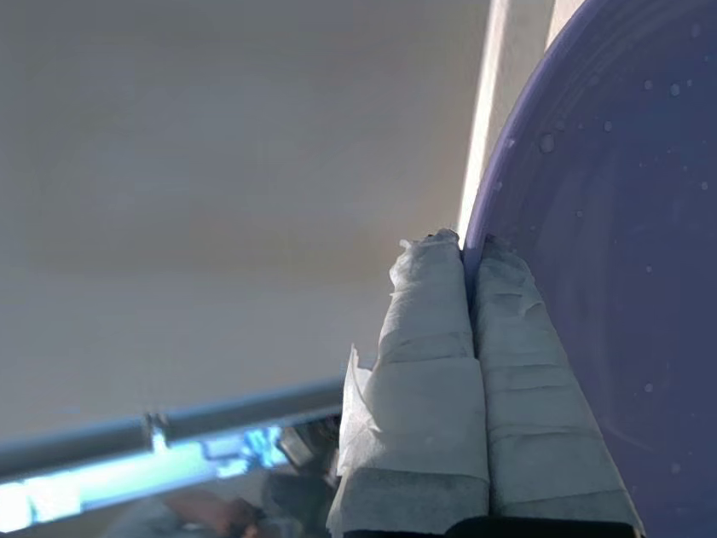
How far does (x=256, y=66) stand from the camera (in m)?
0.388

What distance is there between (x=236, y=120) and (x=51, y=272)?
6.54 inches

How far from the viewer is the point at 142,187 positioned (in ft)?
1.304

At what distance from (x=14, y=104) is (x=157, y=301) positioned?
0.158 m

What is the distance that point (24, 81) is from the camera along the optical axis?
1.156ft

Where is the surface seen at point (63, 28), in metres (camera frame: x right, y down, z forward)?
(-0.174, -0.142, 0.347)

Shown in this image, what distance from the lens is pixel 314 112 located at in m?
0.415

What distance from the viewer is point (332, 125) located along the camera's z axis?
1.388 ft

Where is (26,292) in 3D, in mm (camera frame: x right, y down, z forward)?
(-230, 16, 404)

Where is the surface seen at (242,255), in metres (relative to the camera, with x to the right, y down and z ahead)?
(-0.090, -0.010, 0.445)

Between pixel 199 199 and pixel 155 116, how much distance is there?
0.208ft

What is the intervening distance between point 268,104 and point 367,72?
0.077 metres

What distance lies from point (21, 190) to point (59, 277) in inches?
2.52

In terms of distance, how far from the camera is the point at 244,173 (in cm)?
41.7

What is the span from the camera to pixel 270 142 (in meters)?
0.414

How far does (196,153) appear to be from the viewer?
0.400 meters

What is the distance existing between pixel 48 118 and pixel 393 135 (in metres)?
0.234

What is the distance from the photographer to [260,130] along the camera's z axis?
1.338ft
